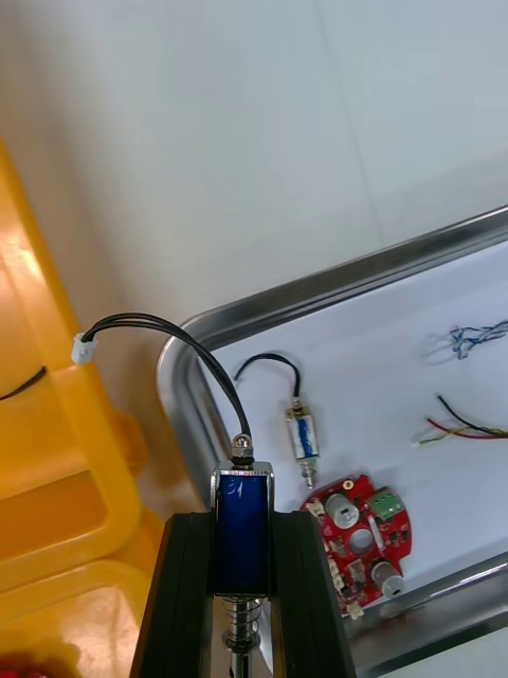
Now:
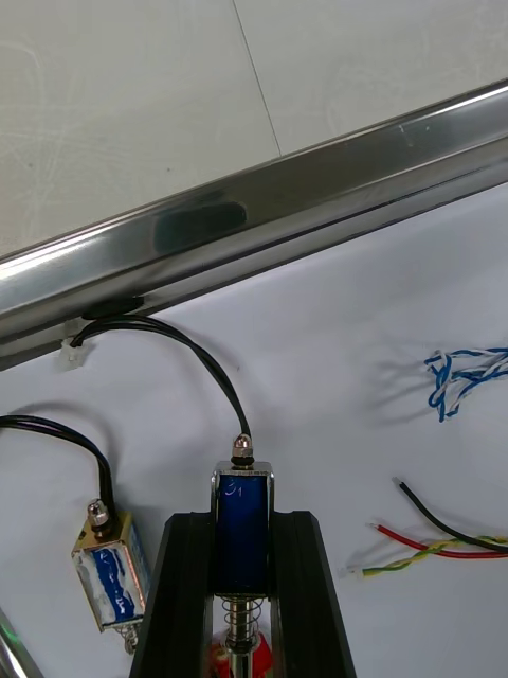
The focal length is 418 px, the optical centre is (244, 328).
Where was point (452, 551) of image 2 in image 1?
[465, 434]
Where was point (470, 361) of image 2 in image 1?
[472, 333]
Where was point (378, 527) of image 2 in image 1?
[427, 419]
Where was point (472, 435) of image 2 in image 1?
[475, 371]
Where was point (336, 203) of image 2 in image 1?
[414, 261]
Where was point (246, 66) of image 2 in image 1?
[367, 195]
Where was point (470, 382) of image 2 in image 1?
[472, 343]
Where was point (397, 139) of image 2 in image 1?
[439, 235]
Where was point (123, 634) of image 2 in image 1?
[303, 467]
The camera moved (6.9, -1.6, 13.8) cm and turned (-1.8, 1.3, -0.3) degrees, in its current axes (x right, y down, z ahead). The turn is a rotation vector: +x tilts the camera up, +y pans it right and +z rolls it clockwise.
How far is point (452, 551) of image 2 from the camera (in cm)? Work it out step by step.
Match in image 1: (465, 434)
Lens distortion: small
Without the rotation = (465, 434) rotated by (1.8, -1.3, 0.3) degrees = (451, 420)
Parallax in y = 420 − 551 = -131 px
Pixels from centre = 420 − 328 = 92 px
Depth = (focal length × move down − pixels from centre × move ahead) / parallax = (418 × (-1.6) − 92 × 13.8) / (-131) = (-668.8 − 1269.6) / (-131) = -1938.4 / (-131) = 14.8 cm
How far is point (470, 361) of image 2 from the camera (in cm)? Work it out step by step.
Match in image 1: (472, 333)
Lens distortion: small
Without the rotation = (472, 333) rotated by (1.8, -1.3, 0.3) degrees = (460, 321)
Parallax in y = 321 − 361 = -40 px
Pixels from centre = 321 − 328 = -7 px
Depth = (focal length × move down − pixels from centre × move ahead) / parallax = (418 × (-1.6) − (-7) × 13.8) / (-40) = (-668.8 − (-96.6)) / (-40) = -572.2 / (-40) = 14.3 cm
